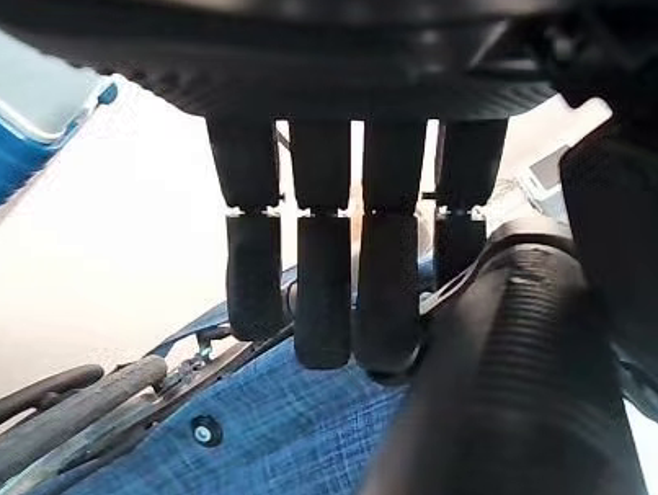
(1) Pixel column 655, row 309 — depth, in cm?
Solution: Roughly 6.4 centimetres from the viewpoint.
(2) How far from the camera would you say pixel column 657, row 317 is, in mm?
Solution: 64 millimetres from the camera.
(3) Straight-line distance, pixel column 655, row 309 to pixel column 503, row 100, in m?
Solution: That's roughly 0.039 metres.
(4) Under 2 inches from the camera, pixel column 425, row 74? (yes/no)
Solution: no
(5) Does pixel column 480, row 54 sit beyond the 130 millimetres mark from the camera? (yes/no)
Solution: no
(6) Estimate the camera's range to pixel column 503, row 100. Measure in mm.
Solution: Looks like 79 millimetres.
